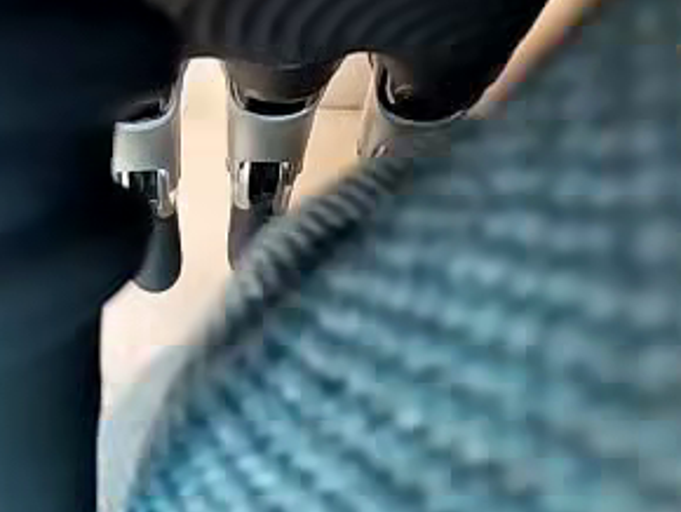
(1) please estimate depth for the point at (x=172, y=438)
[A] 6 cm
[B] 13 cm
Solution: A
(2) How far is the point at (x=585, y=85) located from the point at (x=489, y=470)?
[A] 3 cm
[B] 1 cm
Solution: A
(3) How far into the scene is the point at (x=191, y=445), counting from the camera?
[A] 6 cm
[B] 2 cm
[C] 3 cm
[D] 4 cm
Solution: A
